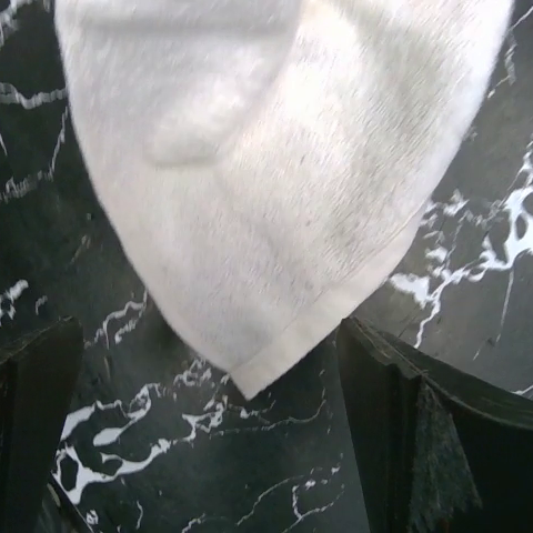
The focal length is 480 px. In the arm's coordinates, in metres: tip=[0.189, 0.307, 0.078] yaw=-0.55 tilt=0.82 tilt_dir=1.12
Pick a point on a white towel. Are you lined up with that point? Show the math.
White towel: at (271, 113)
Spot straight below the gripper: (227, 301)
Gap right in the image ≈ 0.019 m
Gap up in the image ≈ 0.078 m
Image right, in the arm's axes = (cos(yaw), sin(yaw)) = (cos(-0.55), sin(-0.55)) = (0.853, -0.523)
Image up, in the arm's axes = (-sin(yaw), cos(yaw)) = (0.523, 0.853)
Move = gap right × image right + gap up × image up = 0.019 × (0.853, -0.523) + 0.078 × (0.523, 0.853) = (0.057, 0.057) m
Target = tip + move = (0.189, 0.307) + (0.057, 0.057) = (0.246, 0.364) m
Length of the move = √(0.057² + 0.057²) = 0.081 m
Lined up (within 0.02 m)? 0.081 ≥ 0.02, so no
